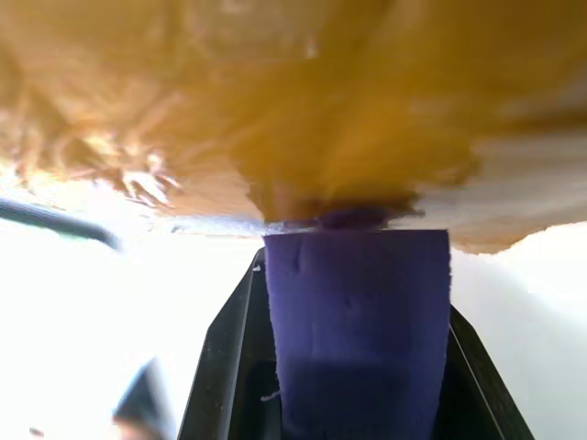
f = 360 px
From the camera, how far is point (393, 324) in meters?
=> approximately 0.056 m
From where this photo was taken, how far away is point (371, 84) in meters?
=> approximately 0.034 m
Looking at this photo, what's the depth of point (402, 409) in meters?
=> approximately 0.058 m
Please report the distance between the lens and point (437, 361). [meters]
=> approximately 0.057 m
